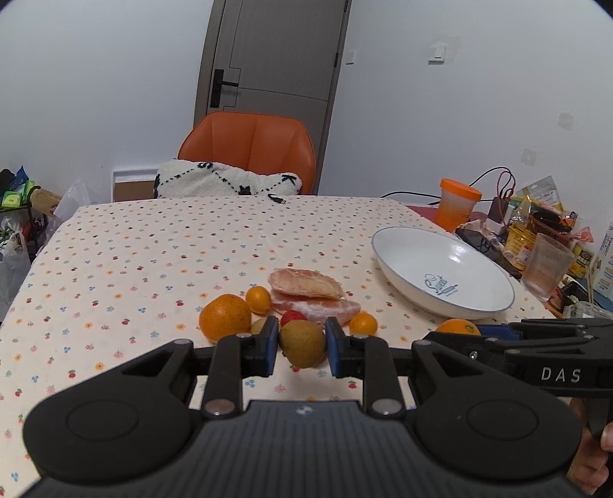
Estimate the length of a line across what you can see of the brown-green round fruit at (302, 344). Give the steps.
True size ≈ 2.6 cm
Edge pixels: (300, 319), (304, 368)
Apparent size = √((304 − 300)² + (368 − 319)²) = 49 px
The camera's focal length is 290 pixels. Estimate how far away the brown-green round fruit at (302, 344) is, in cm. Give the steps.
Depth = focal length × true size ÷ apparent size = 290 × 2.6 ÷ 49 = 15.4 cm
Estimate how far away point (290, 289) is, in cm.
25.1
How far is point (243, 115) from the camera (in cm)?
95.4
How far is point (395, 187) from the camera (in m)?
1.341
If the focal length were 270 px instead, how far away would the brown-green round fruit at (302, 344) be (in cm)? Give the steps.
Depth = focal length × true size ÷ apparent size = 270 × 2.6 ÷ 49 = 14.3 cm
